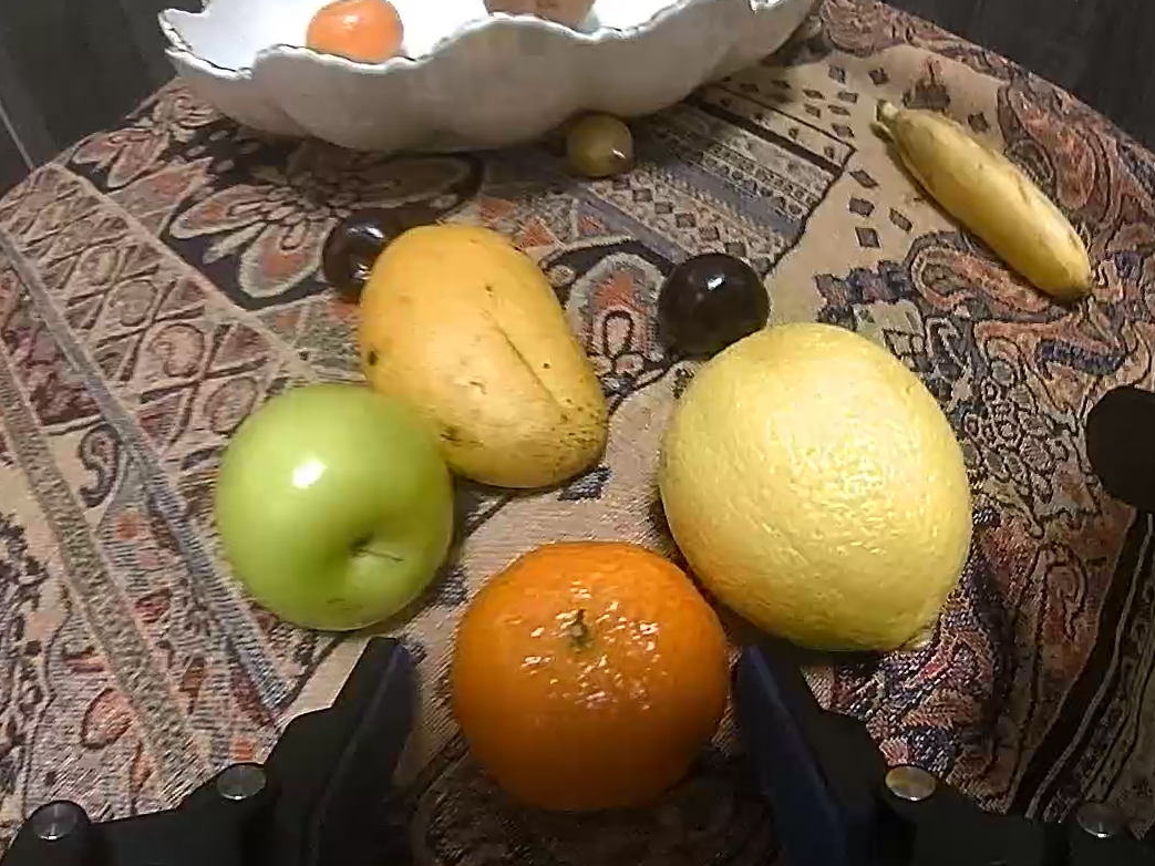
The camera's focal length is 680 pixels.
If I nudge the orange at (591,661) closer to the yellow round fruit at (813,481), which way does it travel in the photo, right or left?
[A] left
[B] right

[B]

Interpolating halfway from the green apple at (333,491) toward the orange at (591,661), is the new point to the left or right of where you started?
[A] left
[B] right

[B]

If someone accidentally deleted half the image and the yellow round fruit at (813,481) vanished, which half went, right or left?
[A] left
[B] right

[B]

